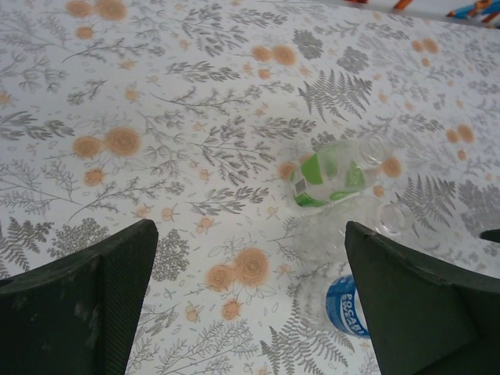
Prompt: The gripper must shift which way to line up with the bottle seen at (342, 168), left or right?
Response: Right, that's it.

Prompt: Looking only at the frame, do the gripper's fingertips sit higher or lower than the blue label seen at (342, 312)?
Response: The gripper's fingertips are higher in the frame.

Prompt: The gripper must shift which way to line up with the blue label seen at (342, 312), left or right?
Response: Right, that's it.

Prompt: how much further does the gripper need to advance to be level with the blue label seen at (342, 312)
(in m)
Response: 0.018 m ahead.

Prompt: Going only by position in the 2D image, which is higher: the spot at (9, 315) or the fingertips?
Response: In the 2D image, the fingertips appear higher than the spot at (9, 315).

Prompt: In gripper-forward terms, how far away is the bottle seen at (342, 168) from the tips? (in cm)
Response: 13.8 cm or so.

